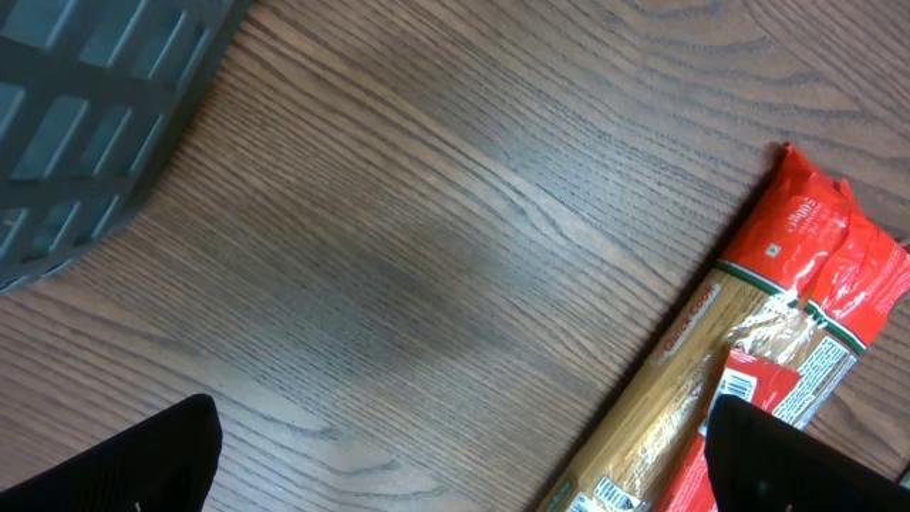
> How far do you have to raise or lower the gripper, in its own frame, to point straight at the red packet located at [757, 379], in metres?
It's 0.068 m down in the gripper's frame.
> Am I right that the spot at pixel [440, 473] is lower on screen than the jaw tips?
Yes.
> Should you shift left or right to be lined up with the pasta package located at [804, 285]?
Pretty sure it's right.
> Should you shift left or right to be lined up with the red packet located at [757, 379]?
Pretty sure it's right.
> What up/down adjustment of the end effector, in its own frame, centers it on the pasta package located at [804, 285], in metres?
Shift 0.031 m down.
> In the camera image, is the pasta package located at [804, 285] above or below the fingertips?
In the camera image, the pasta package located at [804, 285] is above the fingertips.
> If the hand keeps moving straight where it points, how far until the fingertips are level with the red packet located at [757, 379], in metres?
0.091 m forward.
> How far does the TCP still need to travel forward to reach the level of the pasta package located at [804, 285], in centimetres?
About 11.2 cm.
